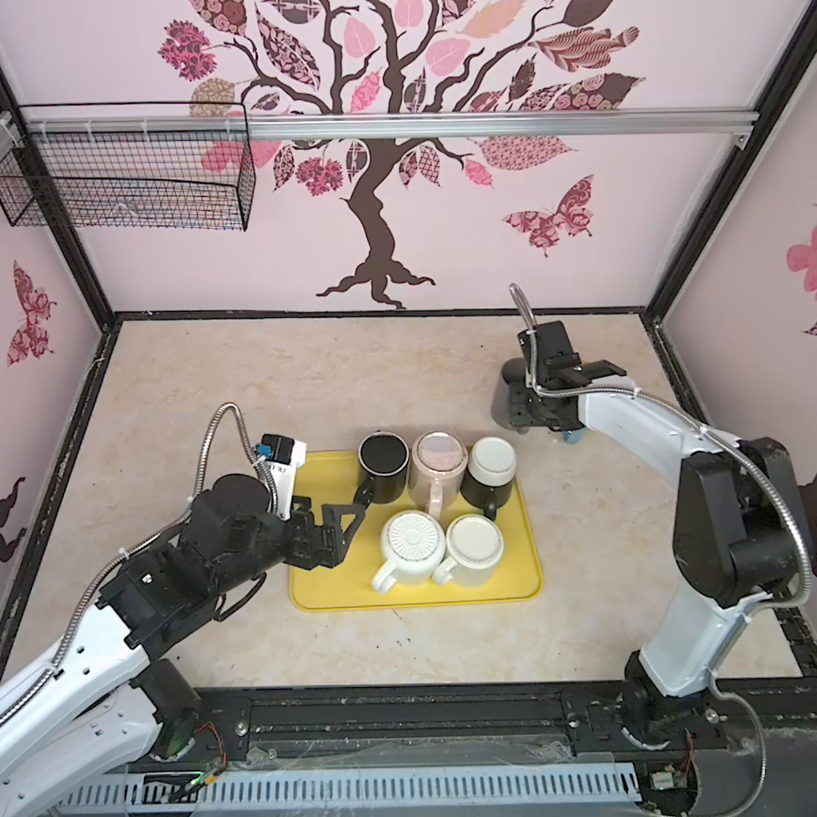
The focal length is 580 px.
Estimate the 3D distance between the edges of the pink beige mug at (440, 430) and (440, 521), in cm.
13.8
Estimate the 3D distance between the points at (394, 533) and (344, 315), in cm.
55.2
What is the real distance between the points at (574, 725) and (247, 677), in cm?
43.5
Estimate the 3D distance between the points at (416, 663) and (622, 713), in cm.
26.5
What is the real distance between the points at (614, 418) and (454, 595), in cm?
38.6
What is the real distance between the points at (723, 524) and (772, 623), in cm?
51.7
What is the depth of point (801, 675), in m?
0.798
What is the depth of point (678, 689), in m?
0.628
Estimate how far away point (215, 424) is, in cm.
53.9
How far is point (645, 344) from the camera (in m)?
1.188
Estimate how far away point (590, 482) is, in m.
0.989
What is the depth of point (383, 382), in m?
1.123
